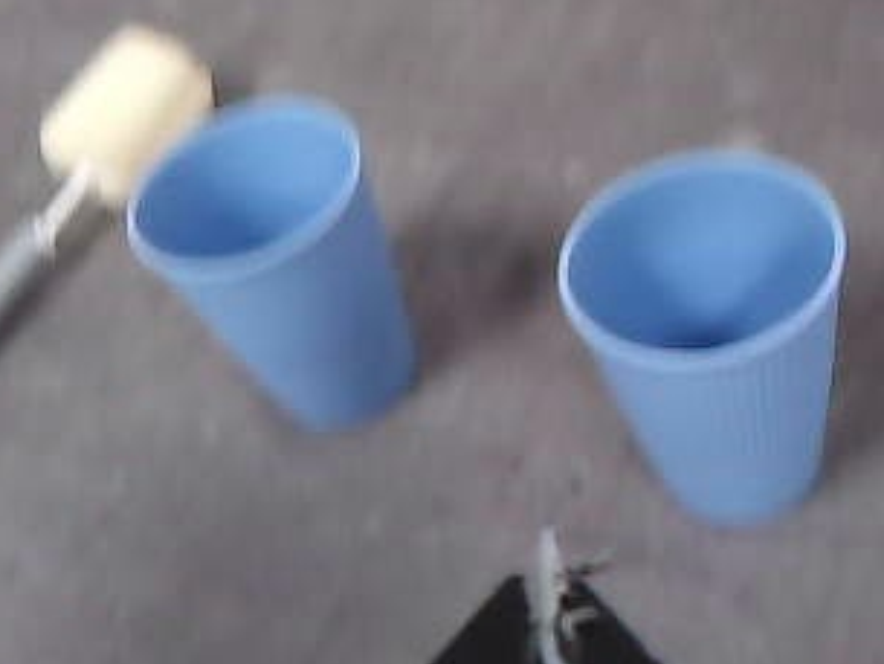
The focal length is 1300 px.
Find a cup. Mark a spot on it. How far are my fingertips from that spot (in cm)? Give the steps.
Where the fingertips would meet: pixel (546, 610), depth ~ 13.4 cm
Cup: pixel (702, 262), depth ~ 42.4 cm
Forward = object depth - fingertip depth = 42.4 - 13.4 = 29.0 cm
Right of the fingertips ~ 5.1 cm
Down from the fingertips ~ -5.7 cm
Total distance = sqrt(forward**2 + right**2 + down**2) = sqrt(29.0**2 + 5.1**2 + (-5.7)**2) = 30.0 cm
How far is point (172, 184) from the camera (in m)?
0.465
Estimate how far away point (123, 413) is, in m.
0.536
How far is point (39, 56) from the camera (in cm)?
71.7
